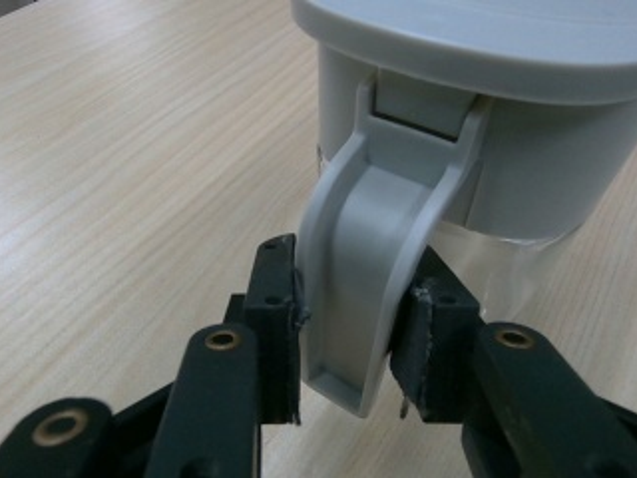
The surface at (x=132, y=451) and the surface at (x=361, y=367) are 44mm apart.
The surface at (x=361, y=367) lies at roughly 88mm from the camera.
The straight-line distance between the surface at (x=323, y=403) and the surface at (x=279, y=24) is 271mm.
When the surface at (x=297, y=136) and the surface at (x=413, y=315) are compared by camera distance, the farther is the surface at (x=297, y=136).
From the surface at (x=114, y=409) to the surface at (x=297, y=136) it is 153mm.
